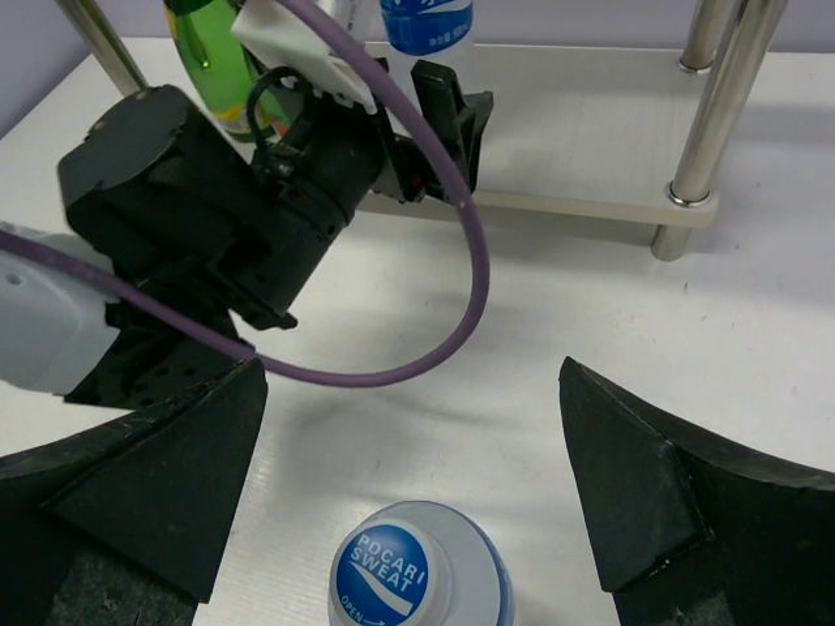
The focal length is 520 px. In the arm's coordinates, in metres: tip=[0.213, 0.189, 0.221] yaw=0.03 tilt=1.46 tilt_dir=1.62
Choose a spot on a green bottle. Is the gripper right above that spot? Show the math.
Green bottle: pixel (215, 59)
Spot straight below the gripper: (480, 522)
Error right in the picture ~ -0.183 m
Error up in the picture ~ 0.327 m
Picture right, in the arm's axes = (cos(yaw), sin(yaw)) = (cos(0.03), sin(0.03)) = (1.000, 0.030)
Picture up, in the arm's axes = (-sin(yaw), cos(yaw)) = (-0.030, 1.000)
Move = error right * picture right + error up * picture up = -0.183 * (1.000, 0.030) + 0.327 * (-0.030, 1.000) = (-0.193, 0.322) m
Goal = tip + move = (0.213, 0.189) + (-0.193, 0.322) = (0.020, 0.511) m
Distance to move = sqrt((-0.193)**2 + 0.322**2) = 0.375 m
Lined up (within 0.02 m)? 0.375 >= 0.02, so no
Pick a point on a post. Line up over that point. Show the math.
Post: pixel (108, 61)
Spot straight below the gripper: (480, 522)
Error right in the picture ~ -0.274 m
Error up in the picture ~ 0.330 m
Picture right, in the arm's axes = (cos(yaw), sin(yaw)) = (cos(0.03), sin(0.03)) = (1.000, 0.030)
Picture up, in the arm's axes = (-sin(yaw), cos(yaw)) = (-0.030, 1.000)
Move = error right * picture right + error up * picture up = -0.274 * (1.000, 0.030) + 0.330 * (-0.030, 1.000) = (-0.284, 0.322) m
Goal = tip + move = (0.213, 0.189) + (-0.284, 0.322) = (-0.071, 0.511) m
Distance to move = sqrt((-0.284)**2 + 0.322**2) = 0.429 m
Lined up before moving (within 0.02 m)? 0.429 >= 0.02, so no
